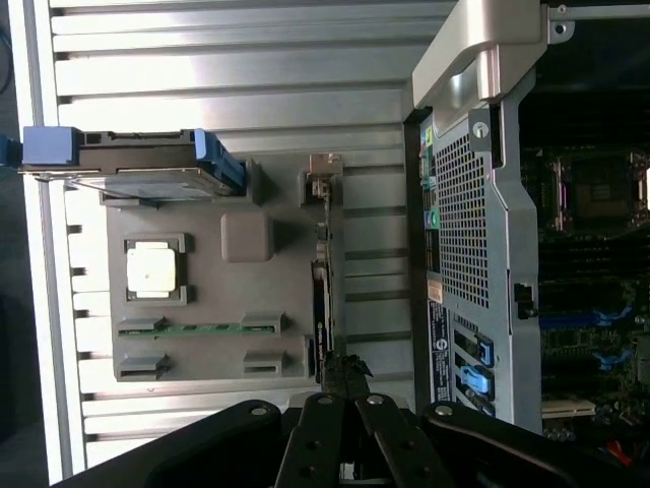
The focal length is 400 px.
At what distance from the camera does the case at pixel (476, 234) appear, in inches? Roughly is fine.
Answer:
10
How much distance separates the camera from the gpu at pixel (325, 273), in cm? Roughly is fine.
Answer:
30
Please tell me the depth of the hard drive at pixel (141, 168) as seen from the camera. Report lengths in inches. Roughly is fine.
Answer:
9
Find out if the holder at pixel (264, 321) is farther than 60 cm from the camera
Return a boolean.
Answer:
false
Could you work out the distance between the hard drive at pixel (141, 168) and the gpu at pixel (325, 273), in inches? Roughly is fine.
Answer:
6
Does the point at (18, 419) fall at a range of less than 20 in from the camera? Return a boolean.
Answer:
false
